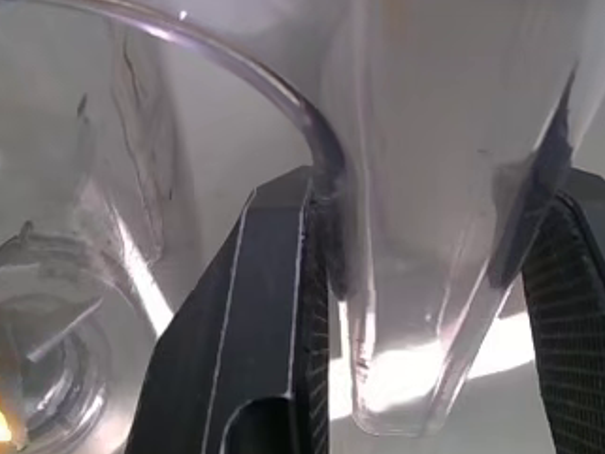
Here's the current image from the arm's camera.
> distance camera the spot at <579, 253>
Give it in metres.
Estimated at 0.071 metres.
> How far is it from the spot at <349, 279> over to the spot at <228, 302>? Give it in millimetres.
That's roughly 21 millimetres.
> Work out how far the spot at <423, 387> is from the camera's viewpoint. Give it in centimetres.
The camera is 11.0 centimetres from the spot at <423, 387>.
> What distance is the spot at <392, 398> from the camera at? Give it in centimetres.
That's 11.2 centimetres.
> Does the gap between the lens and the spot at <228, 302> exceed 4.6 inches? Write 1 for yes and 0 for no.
0
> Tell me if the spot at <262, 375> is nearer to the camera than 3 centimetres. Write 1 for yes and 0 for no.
0
